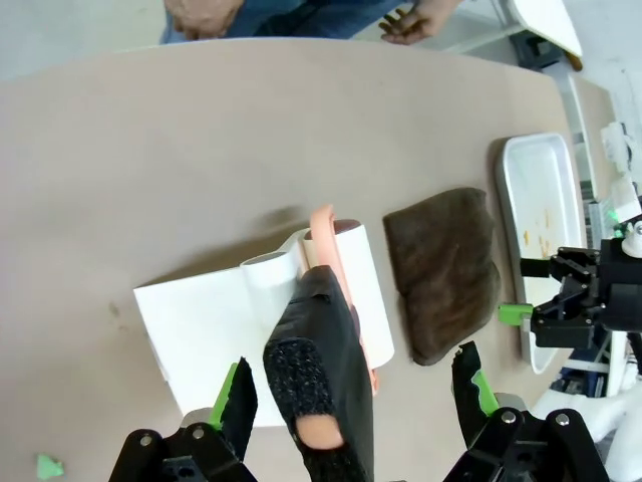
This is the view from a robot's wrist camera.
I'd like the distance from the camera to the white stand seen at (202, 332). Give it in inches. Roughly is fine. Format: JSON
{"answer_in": 8}
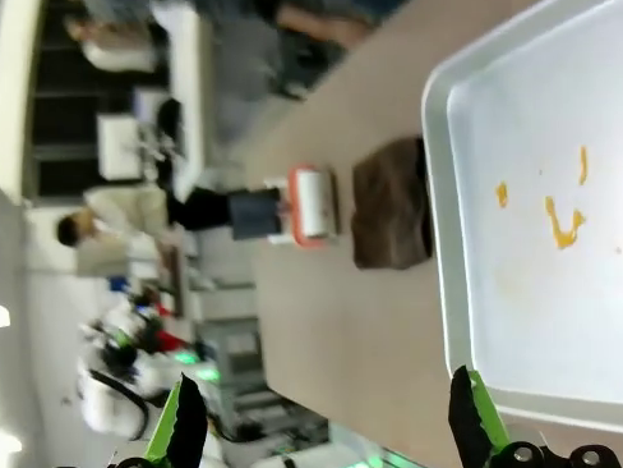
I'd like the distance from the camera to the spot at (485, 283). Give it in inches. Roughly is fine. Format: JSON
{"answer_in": 18}
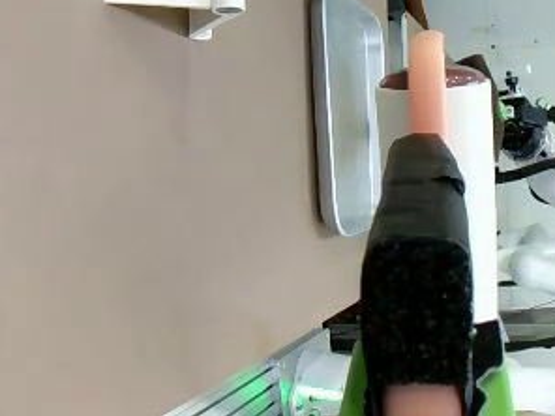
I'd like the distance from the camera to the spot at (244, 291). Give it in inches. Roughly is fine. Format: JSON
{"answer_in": 28}
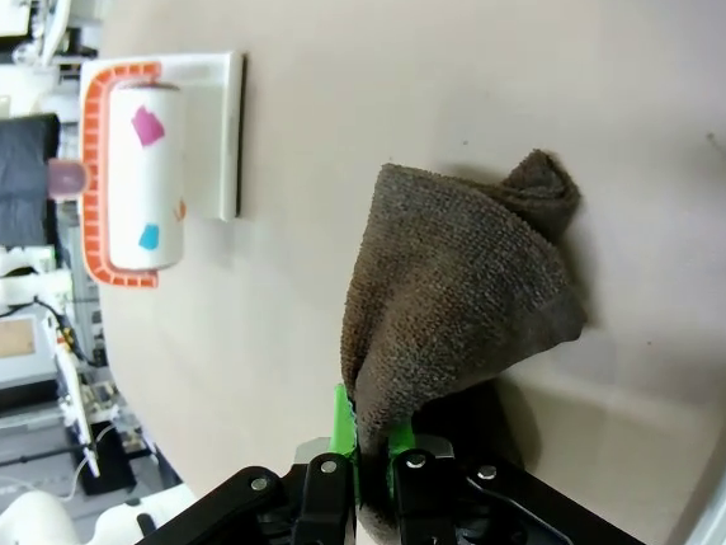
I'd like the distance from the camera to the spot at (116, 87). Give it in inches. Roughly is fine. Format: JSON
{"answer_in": 9}
